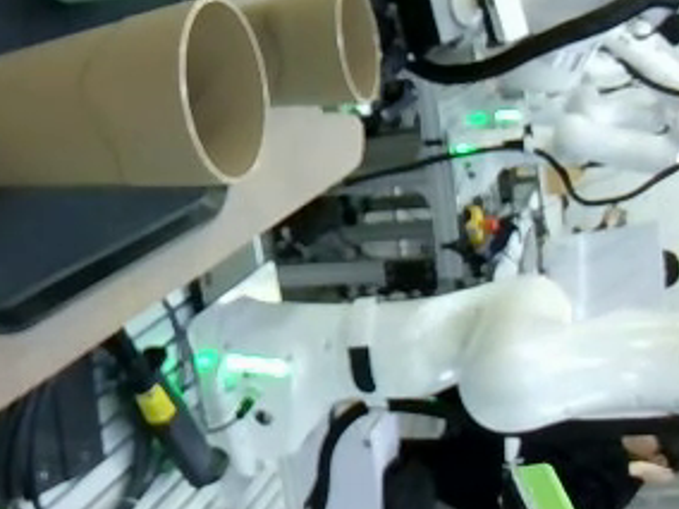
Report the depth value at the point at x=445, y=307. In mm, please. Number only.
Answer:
936
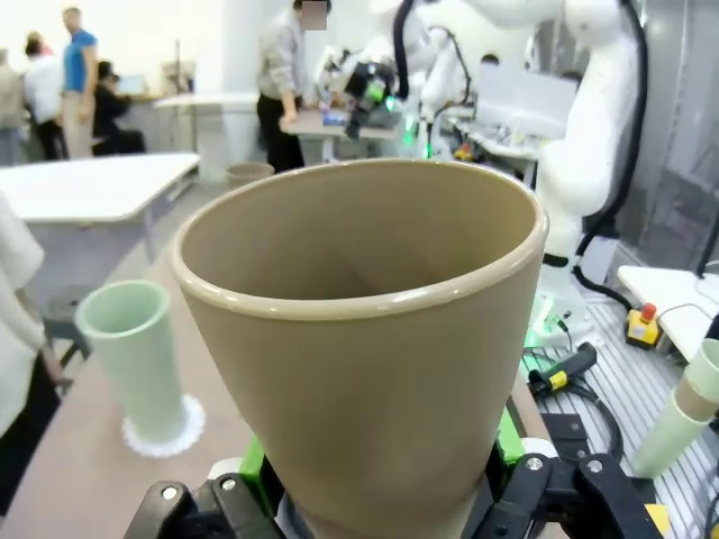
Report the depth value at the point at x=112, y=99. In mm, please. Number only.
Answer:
2942
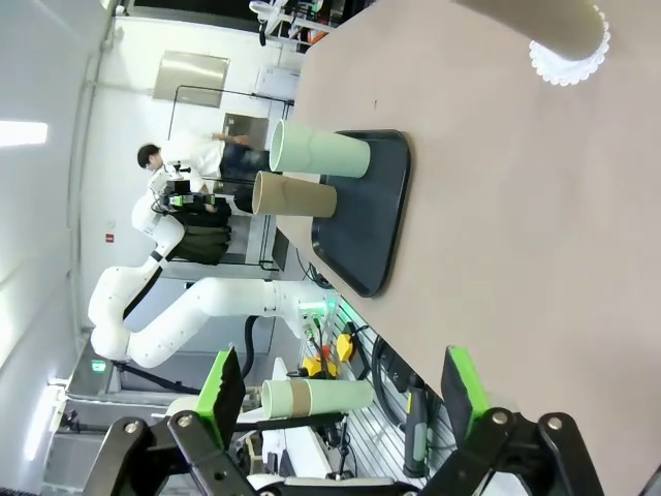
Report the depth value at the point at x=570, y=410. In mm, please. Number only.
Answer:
250
